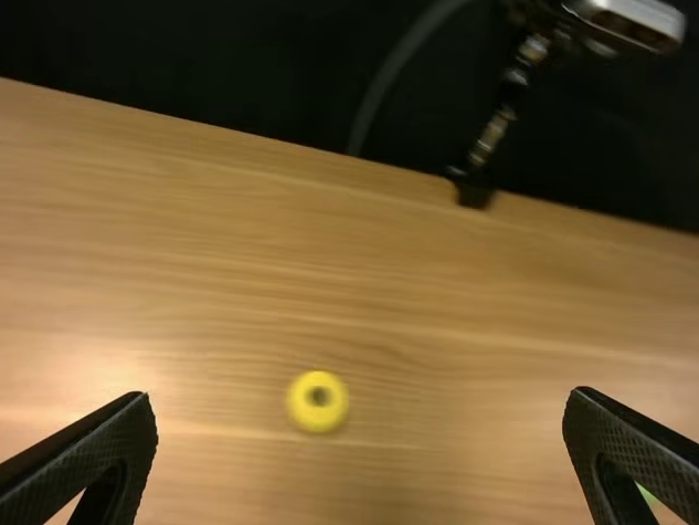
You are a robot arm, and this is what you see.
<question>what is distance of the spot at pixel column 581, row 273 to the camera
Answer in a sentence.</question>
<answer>The camera is separated from the spot at pixel column 581, row 273 by 54.1 cm.</answer>
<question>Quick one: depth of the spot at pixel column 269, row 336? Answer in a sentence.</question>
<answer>The camera sees the spot at pixel column 269, row 336 at a depth of 37.6 cm.</answer>
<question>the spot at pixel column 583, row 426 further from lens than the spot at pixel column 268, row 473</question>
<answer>no</answer>
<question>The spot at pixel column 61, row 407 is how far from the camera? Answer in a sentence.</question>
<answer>Along the camera's viewing axis, the spot at pixel column 61, row 407 is 30.1 cm out.</answer>
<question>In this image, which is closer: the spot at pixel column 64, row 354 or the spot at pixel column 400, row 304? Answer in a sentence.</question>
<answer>In the depth comparison of the spot at pixel column 64, row 354 and the spot at pixel column 400, row 304, the closer one is the spot at pixel column 64, row 354.</answer>
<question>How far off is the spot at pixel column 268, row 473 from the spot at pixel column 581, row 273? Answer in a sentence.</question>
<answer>The Euclidean distance from the spot at pixel column 581, row 273 to the spot at pixel column 268, row 473 measures 44.2 cm.</answer>
